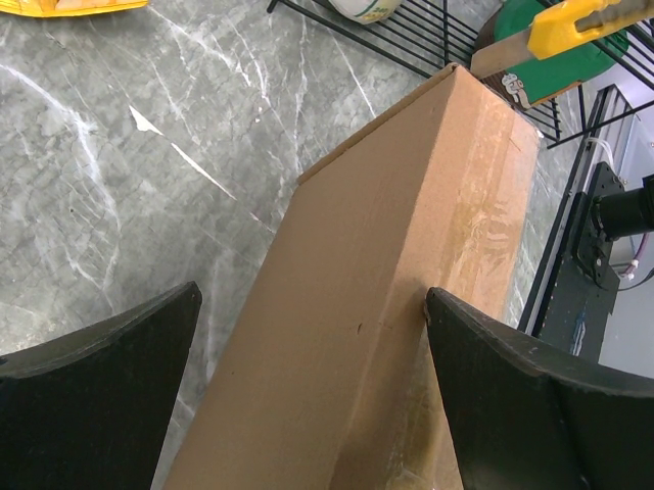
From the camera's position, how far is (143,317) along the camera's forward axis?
0.107 meters

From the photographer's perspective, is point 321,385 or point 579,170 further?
point 579,170

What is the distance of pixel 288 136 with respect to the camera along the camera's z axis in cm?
35.0

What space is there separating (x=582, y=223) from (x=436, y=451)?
1.747 feet

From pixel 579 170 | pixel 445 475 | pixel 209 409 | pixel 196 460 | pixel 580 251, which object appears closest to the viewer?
pixel 445 475

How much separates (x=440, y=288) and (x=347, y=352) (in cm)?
4.1

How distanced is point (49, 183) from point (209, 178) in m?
0.104

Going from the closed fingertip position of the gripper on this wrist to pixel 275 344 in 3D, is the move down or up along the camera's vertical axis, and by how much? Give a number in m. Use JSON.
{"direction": "down", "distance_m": 0.034}

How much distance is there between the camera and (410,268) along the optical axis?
0.150m

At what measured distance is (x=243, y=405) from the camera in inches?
8.19

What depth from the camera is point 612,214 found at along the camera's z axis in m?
0.552

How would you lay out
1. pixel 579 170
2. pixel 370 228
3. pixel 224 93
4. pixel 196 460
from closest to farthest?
1. pixel 370 228
2. pixel 196 460
3. pixel 224 93
4. pixel 579 170

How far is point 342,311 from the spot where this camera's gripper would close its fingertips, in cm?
2.3

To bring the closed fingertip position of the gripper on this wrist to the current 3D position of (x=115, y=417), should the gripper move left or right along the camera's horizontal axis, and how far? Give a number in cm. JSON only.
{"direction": "left", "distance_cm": 4.3}

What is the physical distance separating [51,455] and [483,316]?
103mm

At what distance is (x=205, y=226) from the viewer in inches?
11.83

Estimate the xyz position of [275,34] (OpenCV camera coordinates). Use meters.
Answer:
(-0.046, -0.195, 0.363)

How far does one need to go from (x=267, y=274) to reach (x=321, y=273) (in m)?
0.094

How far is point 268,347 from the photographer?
21.8 cm

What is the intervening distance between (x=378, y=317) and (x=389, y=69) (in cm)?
36.3

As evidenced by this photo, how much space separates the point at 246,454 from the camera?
179 millimetres

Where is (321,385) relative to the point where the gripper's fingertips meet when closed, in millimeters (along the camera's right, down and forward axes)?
(4, 35, 4)

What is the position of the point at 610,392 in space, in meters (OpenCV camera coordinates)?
(0.039, 0.020, 0.054)

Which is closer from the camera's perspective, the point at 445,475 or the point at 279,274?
the point at 445,475

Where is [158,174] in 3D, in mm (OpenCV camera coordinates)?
(-121, -54, 290)

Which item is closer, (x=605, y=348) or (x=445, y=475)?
(x=445, y=475)

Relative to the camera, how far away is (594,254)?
1.808 ft
